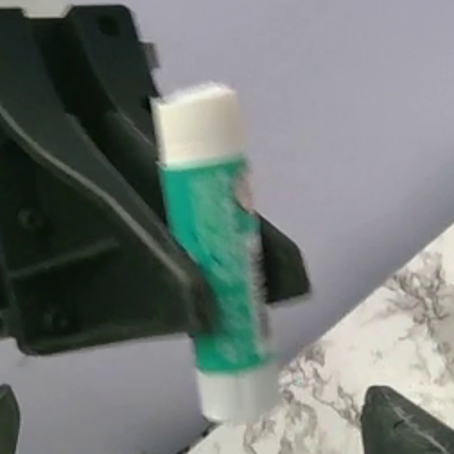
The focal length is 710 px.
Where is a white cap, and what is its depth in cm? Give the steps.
Location: (196, 119)
Edges: (157, 131), (240, 118)
Size in pixels = sqrt((240 - 157)^2 + (131 - 118)^2) = 84 px
True size ≈ 1.8 cm
Distance = focal length * true size / size in pixels = 710 * 1.8 / 84 = 15.2 cm
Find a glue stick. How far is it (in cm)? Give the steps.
Location: (203, 164)
Edges: (191, 89), (246, 420)
Size in pixels = sqrt((246 - 191)^2 + (420 - 89)^2) = 336 px
True size ≈ 7.3 cm
Distance = focal length * true size / size in pixels = 710 * 7.3 / 336 = 15.4 cm
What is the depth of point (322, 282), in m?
0.797
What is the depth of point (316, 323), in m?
0.818
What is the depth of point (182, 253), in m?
0.153
